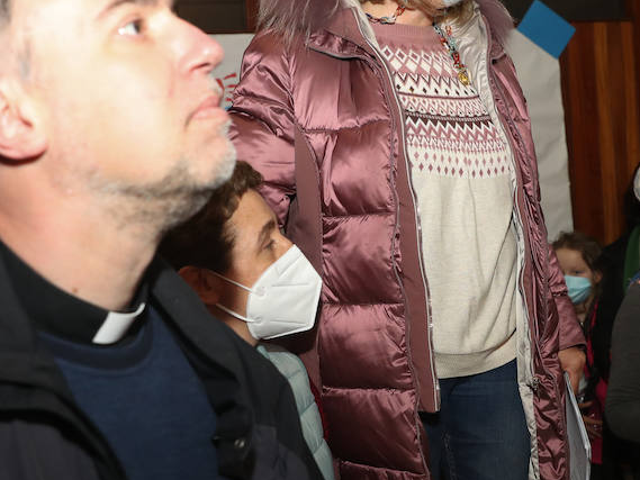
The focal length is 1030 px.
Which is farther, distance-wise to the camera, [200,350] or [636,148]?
[636,148]

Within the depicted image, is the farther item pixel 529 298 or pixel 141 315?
pixel 529 298

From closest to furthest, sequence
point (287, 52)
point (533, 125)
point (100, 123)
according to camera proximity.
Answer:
1. point (100, 123)
2. point (287, 52)
3. point (533, 125)

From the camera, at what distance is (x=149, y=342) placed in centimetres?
117

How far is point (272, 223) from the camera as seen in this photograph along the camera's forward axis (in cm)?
198

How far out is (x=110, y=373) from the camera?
1112mm

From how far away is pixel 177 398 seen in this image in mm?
1159

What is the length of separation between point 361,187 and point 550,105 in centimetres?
328

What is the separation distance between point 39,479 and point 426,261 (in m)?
1.21

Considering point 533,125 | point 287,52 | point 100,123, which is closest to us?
point 100,123

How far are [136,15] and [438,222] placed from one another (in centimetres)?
108

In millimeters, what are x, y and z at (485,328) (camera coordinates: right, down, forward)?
(339, 182, 2092)

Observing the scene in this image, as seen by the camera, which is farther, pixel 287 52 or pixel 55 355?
pixel 287 52

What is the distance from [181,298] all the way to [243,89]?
94cm

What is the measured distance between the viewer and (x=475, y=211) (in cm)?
212

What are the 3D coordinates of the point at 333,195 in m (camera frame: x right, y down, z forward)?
(0.03, -0.09, 2.04)

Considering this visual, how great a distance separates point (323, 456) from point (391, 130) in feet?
2.09

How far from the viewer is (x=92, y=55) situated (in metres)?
1.08

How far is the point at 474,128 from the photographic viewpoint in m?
2.16

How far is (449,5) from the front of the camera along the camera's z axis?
2.17m

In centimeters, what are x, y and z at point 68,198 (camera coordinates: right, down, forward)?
(-26, -4, 109)

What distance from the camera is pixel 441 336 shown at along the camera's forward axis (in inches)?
81.9

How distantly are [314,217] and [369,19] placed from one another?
1.46ft
